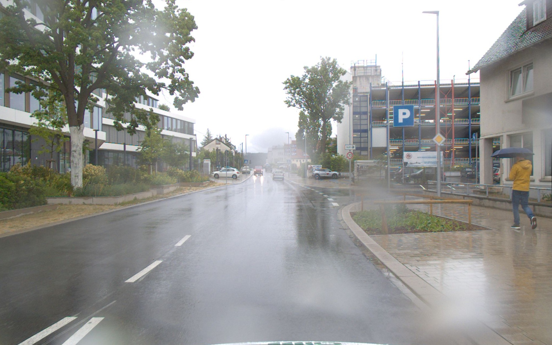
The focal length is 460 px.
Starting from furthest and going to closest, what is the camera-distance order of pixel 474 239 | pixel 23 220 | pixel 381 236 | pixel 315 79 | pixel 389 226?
pixel 315 79 > pixel 23 220 > pixel 389 226 > pixel 381 236 > pixel 474 239

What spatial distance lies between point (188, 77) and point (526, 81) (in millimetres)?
16421

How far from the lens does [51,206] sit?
15.7 meters

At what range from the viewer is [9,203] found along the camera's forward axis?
14.1 m

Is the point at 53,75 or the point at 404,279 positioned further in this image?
the point at 53,75

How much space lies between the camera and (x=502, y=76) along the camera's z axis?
22.9 m

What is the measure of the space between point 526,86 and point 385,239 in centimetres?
1510

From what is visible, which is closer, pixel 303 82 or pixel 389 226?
pixel 389 226

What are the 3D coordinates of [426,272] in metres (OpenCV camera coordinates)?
(2.17, 1.46, 6.92)

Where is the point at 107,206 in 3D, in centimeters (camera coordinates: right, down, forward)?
(-680, 138, 1831)

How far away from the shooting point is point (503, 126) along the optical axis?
900 inches

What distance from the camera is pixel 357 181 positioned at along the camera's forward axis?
4213cm

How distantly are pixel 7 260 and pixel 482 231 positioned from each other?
1334 cm

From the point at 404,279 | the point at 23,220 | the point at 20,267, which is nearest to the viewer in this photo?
the point at 404,279

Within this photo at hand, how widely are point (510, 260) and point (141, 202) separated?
16.3m

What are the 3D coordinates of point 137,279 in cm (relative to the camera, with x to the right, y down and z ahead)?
(-200, 145, 649)

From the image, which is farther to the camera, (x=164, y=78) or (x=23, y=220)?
(x=164, y=78)

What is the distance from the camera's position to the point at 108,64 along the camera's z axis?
21.0 meters

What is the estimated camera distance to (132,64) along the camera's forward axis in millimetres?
21893

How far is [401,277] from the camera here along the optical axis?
6.79 m

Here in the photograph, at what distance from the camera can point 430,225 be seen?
11635 mm

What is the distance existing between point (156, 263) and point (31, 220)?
760 centimetres

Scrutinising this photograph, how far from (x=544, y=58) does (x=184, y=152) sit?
5766 cm
